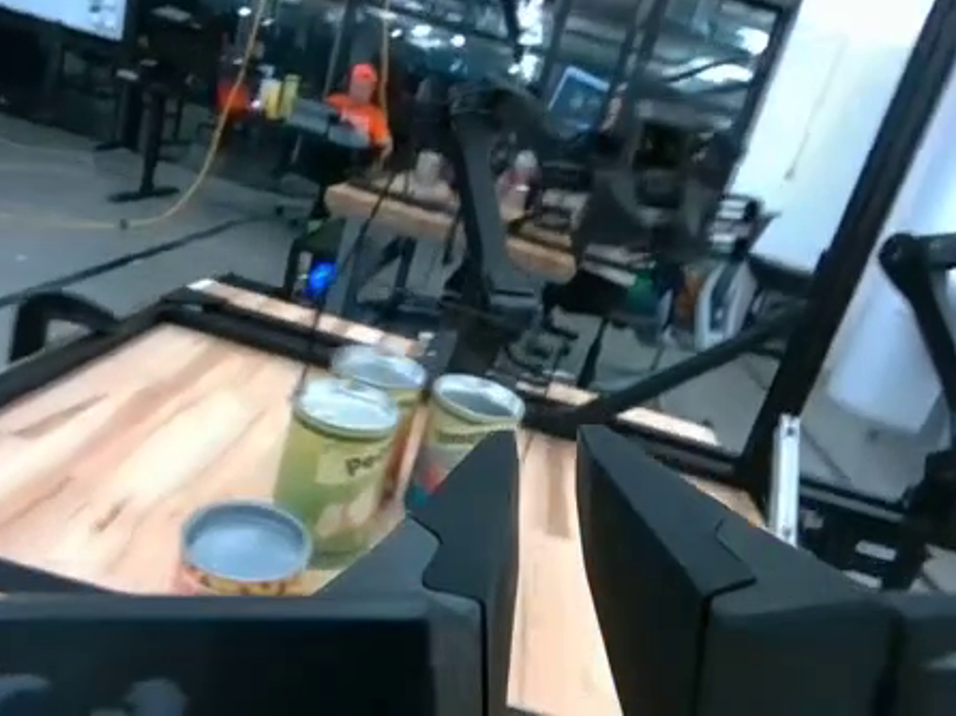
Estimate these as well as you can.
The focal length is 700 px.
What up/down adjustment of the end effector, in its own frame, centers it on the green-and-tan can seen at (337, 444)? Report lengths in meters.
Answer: Down: 0.139 meters.
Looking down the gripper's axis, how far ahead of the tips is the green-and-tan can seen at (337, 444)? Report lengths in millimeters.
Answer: 258 millimeters.
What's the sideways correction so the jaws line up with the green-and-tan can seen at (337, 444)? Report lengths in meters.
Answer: Left: 0.093 meters.
